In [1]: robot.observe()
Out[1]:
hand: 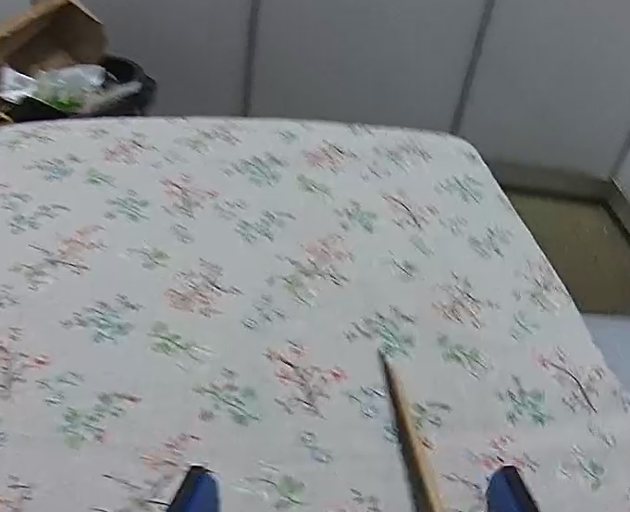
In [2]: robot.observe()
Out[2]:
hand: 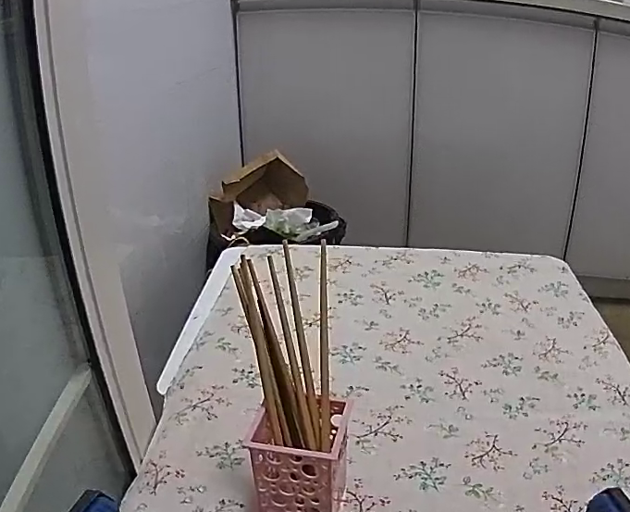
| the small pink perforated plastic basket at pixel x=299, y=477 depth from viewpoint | 44 cm |
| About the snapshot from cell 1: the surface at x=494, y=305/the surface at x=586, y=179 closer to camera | the surface at x=494, y=305 |
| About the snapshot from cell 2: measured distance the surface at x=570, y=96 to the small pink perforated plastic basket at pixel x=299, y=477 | 109 cm |
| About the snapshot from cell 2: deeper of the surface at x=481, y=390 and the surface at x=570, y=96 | the surface at x=570, y=96 |
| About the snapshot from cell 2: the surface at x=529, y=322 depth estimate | 76 cm |
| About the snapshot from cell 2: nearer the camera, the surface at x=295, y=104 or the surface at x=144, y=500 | the surface at x=144, y=500 |
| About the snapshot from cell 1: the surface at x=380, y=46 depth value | 97 cm |
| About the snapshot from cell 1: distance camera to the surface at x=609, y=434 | 35 cm |
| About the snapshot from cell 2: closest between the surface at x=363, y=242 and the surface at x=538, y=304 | the surface at x=538, y=304 |
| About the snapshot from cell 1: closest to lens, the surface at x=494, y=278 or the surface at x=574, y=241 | the surface at x=494, y=278 |
